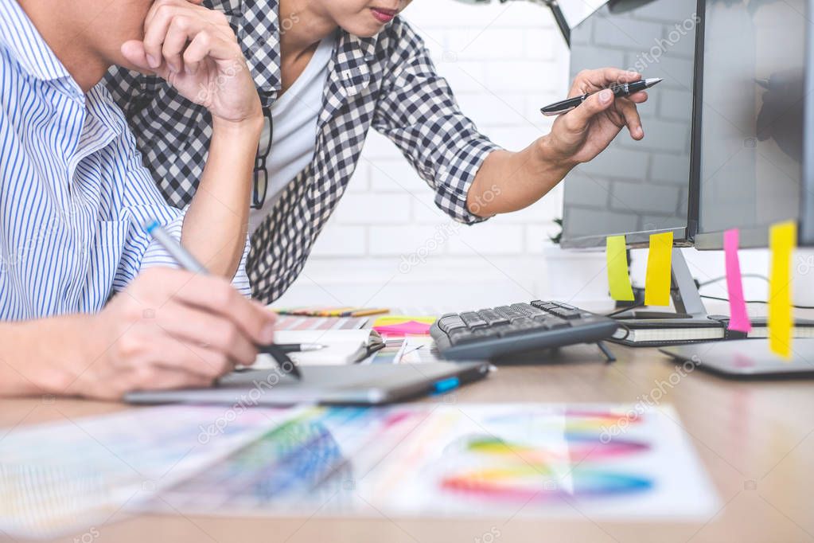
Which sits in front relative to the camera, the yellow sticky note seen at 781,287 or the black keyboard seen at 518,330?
the yellow sticky note
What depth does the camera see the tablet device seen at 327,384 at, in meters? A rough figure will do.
0.68 meters
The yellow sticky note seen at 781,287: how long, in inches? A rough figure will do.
3 inches
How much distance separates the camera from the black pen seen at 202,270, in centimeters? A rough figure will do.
73 centimeters
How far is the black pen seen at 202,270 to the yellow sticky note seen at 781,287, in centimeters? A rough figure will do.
40 centimeters
